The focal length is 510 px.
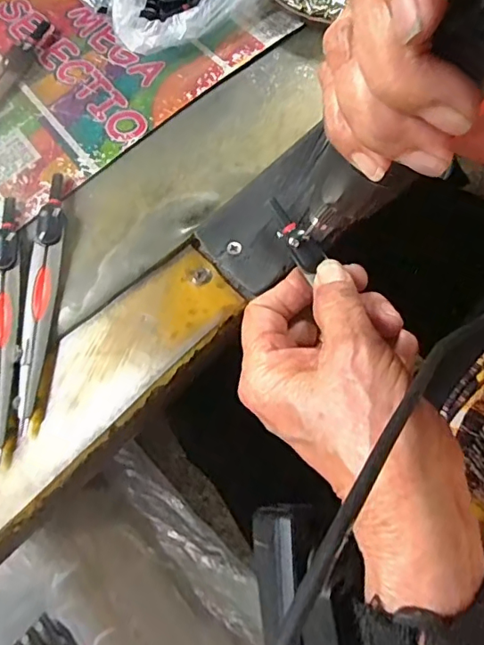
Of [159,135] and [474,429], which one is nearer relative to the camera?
[159,135]

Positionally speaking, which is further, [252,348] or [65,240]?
[65,240]

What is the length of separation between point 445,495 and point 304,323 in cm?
9.2

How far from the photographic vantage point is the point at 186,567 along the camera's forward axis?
1.494ft

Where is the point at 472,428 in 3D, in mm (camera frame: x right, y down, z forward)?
(138, 57, 327)

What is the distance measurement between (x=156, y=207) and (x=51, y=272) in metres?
0.06

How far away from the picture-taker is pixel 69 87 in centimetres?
29.8

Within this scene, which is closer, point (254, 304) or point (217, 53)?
point (254, 304)

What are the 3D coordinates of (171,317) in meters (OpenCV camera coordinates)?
(-0.035, -0.006, 0.261)

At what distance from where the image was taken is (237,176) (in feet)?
0.92

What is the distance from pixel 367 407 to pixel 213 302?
0.324ft

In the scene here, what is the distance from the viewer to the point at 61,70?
30.1cm

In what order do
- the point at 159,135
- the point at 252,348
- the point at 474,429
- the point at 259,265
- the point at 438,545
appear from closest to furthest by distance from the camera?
the point at 438,545
the point at 252,348
the point at 259,265
the point at 159,135
the point at 474,429

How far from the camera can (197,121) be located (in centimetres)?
28.4

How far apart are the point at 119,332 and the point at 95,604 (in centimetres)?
19.2

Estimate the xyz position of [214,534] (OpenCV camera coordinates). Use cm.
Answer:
(-2.2, 16.3, 47.0)

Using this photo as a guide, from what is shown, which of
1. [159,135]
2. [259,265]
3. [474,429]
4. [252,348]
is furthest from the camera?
[474,429]

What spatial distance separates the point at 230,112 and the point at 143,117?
0.175 ft

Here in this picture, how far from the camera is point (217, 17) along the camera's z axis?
287 mm

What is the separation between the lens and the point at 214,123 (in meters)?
0.28

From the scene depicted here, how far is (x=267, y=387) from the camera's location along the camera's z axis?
8.63 inches

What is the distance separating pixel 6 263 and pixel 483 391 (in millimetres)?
300

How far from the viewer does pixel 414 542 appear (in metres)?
0.19
